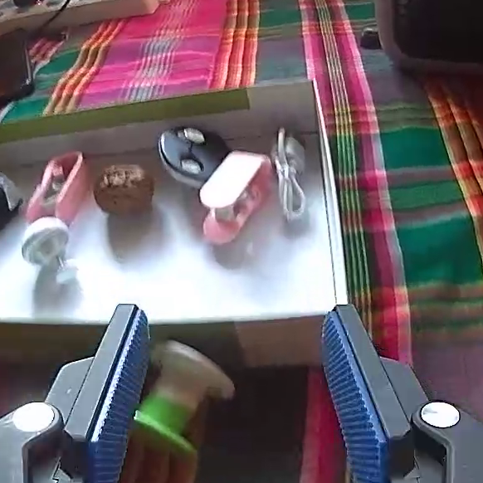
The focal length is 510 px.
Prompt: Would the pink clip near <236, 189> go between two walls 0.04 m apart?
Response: yes

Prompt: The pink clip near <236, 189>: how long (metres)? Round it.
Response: 0.05 m

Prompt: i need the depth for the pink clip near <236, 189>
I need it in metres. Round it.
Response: 0.23 m

